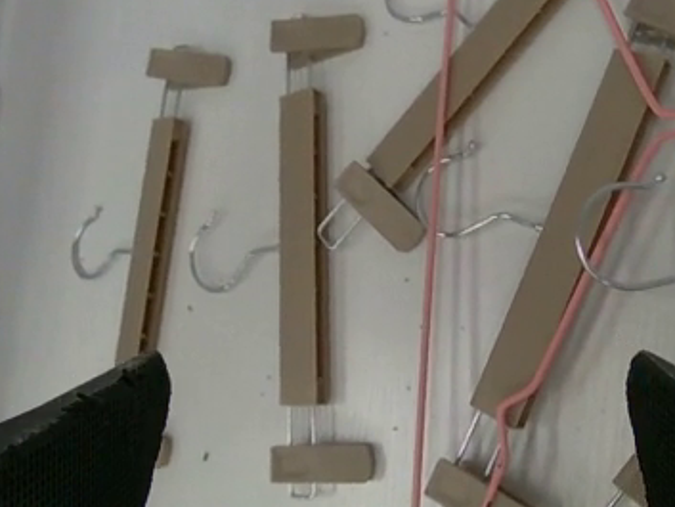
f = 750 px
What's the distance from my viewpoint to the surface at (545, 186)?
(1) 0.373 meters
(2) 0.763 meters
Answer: 1
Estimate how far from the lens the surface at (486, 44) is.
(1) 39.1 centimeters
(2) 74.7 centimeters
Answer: 1
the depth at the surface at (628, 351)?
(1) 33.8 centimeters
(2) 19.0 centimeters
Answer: 1
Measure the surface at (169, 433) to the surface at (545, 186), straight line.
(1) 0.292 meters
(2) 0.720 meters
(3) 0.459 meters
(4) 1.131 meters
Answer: 1
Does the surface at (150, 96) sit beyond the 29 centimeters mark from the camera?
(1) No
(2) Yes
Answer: 2
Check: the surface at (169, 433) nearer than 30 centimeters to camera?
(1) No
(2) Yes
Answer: 1
